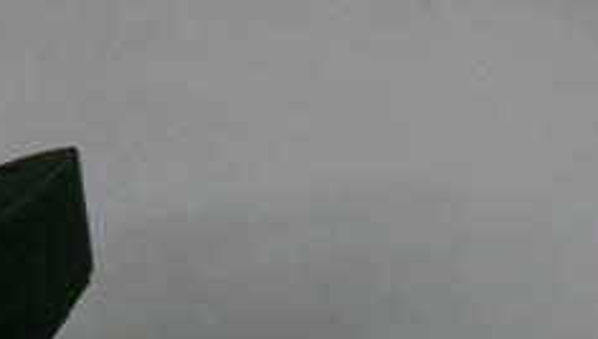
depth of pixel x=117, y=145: 17.1 cm
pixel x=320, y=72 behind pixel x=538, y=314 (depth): 4.6 cm
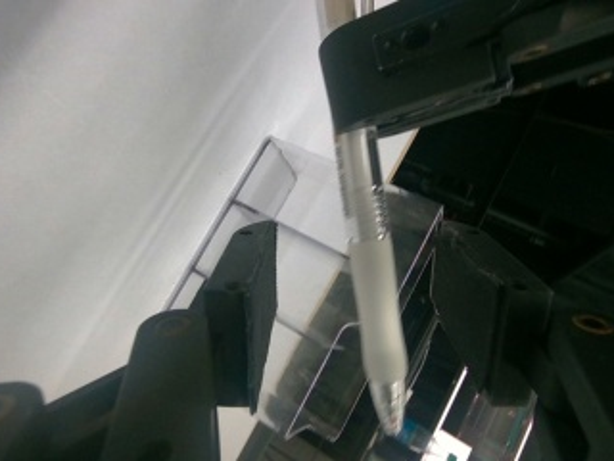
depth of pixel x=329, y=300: 19.3 cm
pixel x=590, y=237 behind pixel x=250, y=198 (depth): 157.5 cm
